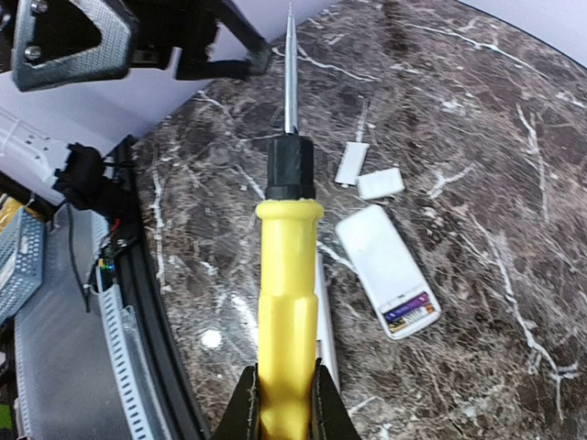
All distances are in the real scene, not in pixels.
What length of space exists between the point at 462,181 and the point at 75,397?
632 millimetres

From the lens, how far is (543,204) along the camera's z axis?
0.834 feet

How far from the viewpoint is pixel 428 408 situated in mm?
225

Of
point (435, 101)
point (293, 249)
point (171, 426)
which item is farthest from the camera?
point (435, 101)

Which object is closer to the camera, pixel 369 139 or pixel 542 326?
pixel 542 326

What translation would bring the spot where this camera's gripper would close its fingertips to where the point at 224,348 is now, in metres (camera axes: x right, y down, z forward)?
(-0.068, 0.092, 0.236)

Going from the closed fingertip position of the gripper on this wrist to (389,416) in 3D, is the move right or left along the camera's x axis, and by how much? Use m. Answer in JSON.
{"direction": "right", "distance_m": 0.094}

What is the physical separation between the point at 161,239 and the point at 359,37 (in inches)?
18.70

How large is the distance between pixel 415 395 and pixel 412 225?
0.169 meters

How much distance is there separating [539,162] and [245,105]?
1.468 feet

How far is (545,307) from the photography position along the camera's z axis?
0.216 m

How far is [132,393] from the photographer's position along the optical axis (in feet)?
1.125

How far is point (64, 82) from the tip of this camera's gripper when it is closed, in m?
0.141

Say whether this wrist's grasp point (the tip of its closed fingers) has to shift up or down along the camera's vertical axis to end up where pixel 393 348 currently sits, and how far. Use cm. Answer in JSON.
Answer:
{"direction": "down", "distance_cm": 6.7}

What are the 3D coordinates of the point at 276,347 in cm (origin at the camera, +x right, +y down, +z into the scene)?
(-0.2, 3.4, 7.9)

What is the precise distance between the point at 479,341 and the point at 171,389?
0.343m

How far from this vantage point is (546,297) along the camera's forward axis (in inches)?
8.65

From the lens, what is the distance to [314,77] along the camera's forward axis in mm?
474

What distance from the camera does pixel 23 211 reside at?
576 mm

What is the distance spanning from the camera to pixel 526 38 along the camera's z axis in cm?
34.5

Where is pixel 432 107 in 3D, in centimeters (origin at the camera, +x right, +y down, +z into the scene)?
(19.2, -14.7, 36.0)

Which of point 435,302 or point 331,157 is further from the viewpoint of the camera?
point 331,157

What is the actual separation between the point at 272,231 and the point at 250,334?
0.894 ft

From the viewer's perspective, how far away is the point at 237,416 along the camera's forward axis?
6.4 centimetres

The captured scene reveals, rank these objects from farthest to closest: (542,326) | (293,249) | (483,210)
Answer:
(483,210), (542,326), (293,249)

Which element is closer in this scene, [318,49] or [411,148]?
[411,148]

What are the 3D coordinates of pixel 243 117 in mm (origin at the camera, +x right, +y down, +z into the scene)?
(-68, -169, 495)
